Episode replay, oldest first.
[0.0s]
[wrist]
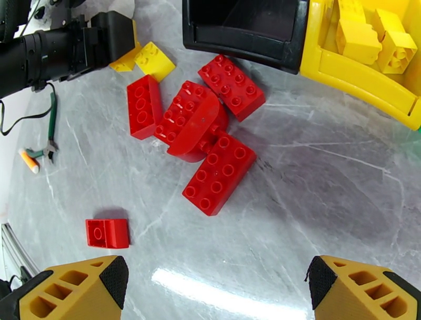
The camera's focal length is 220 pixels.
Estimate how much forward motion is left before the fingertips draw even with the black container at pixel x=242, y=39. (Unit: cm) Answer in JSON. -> {"result_cm": 14.6}
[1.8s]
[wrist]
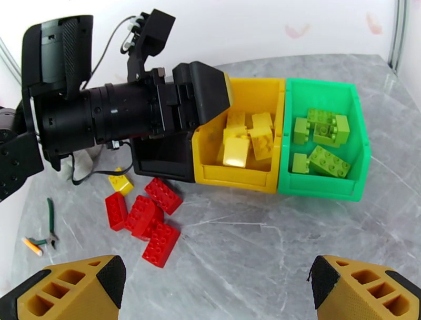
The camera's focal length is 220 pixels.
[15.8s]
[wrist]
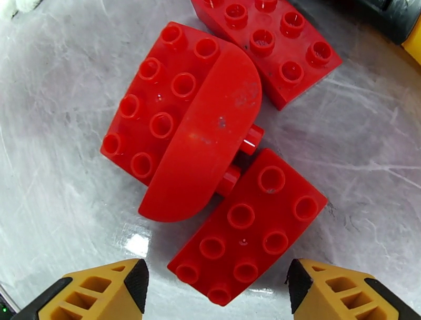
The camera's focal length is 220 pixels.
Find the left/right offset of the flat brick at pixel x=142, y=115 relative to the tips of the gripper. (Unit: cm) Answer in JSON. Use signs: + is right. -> {"right_cm": -3.0}
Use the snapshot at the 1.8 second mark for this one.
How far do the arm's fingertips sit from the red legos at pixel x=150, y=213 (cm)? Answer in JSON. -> {"result_cm": 25.0}
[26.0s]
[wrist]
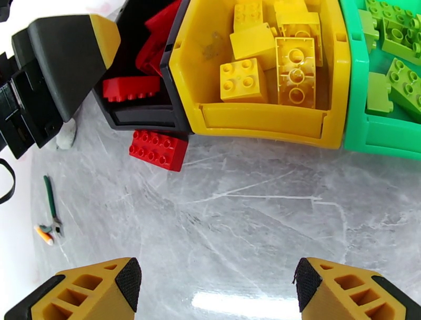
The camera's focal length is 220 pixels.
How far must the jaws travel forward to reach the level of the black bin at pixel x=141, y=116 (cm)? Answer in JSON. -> {"result_cm": 14.8}
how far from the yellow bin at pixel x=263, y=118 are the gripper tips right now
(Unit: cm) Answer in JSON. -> {"result_cm": 10.5}
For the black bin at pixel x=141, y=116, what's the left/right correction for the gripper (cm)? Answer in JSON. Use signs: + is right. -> {"right_cm": -7.5}
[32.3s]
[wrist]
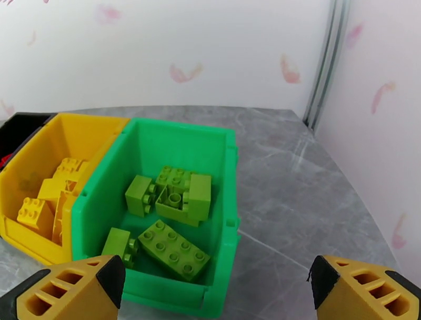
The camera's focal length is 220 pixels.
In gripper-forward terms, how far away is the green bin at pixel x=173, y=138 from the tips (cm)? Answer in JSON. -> {"result_cm": 17.1}
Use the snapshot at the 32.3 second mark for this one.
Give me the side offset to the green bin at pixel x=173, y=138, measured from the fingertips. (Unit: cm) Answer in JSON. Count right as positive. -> {"right_cm": -4.9}
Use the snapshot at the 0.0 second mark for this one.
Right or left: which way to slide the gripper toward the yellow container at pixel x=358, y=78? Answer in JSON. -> {"result": "right"}
